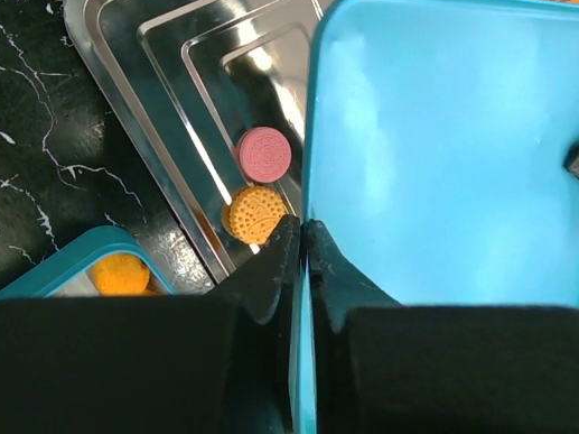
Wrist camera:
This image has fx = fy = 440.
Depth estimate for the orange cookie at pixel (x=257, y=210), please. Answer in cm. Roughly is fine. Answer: 35
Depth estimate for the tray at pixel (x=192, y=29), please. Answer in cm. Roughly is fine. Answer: 32
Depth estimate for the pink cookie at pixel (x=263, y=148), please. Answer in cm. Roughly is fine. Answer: 36
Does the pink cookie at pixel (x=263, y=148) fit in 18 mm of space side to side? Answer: nope
